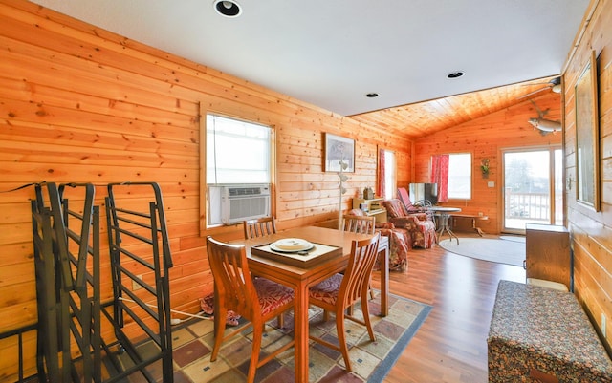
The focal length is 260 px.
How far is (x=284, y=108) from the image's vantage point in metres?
3.50

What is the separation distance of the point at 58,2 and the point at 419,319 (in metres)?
3.68

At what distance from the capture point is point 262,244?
7.23ft

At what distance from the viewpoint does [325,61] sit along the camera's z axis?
2529 millimetres

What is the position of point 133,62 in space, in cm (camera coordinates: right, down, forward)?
(-141, -105, 215)

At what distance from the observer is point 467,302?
9.24 ft

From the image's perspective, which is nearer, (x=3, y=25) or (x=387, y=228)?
(x=3, y=25)

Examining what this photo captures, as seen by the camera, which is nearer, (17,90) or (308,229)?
(17,90)

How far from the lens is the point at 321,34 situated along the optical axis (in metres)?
2.07

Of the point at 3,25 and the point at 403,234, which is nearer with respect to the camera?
the point at 3,25

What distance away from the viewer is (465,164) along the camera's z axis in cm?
667

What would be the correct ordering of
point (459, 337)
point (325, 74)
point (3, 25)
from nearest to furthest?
point (3, 25) → point (459, 337) → point (325, 74)

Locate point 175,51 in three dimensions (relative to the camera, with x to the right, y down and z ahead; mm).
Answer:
(-1139, -1227, 2305)

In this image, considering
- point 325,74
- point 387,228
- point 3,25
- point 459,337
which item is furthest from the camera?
point 387,228

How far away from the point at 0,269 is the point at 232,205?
5.52ft

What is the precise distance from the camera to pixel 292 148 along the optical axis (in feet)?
11.9

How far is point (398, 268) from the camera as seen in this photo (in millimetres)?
3805

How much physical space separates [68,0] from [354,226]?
3041 mm

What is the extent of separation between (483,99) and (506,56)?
326 centimetres

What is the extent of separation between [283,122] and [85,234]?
2.67 m

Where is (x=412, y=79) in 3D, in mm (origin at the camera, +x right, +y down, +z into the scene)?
(1193, -1252, 2955)

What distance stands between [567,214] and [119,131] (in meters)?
4.26

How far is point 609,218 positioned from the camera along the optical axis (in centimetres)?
141
